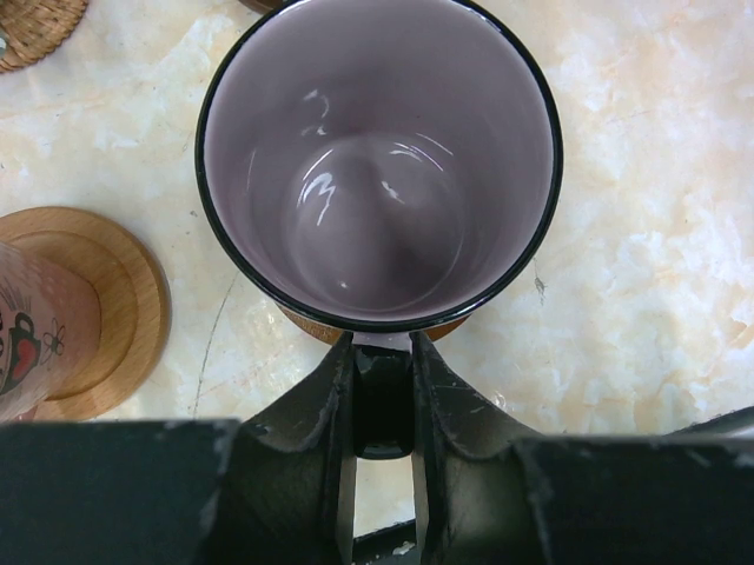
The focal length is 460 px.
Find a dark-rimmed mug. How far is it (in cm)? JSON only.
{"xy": [377, 165], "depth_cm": 17.3}
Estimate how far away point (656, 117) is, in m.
0.222
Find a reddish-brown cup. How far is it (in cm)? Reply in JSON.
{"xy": [30, 336], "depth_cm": 12.6}
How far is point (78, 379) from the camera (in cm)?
18.5
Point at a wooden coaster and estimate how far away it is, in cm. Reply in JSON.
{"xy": [118, 294], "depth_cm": 18.9}
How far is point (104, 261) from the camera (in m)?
0.189
